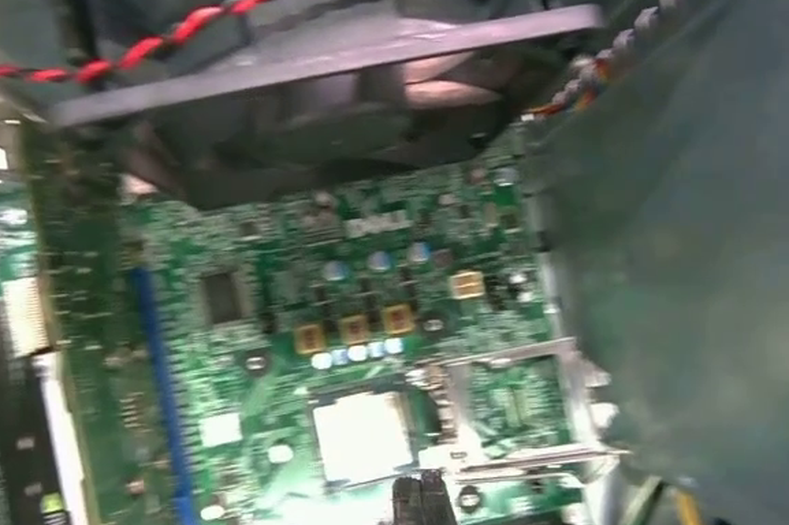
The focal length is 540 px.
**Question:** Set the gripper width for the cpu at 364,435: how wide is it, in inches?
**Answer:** The cpu at 364,435 measures 1.4 inches across.

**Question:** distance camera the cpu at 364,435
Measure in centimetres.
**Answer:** The cpu at 364,435 sits 22.2 centimetres from the camera.

